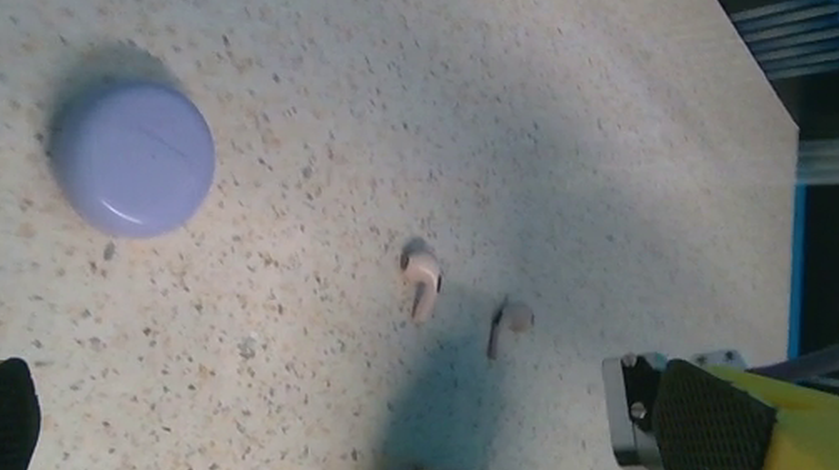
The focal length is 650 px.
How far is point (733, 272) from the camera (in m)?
0.571
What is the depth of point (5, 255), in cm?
18.6
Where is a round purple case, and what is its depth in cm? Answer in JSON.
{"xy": [132, 157], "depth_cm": 19.1}
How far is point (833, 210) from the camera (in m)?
0.748
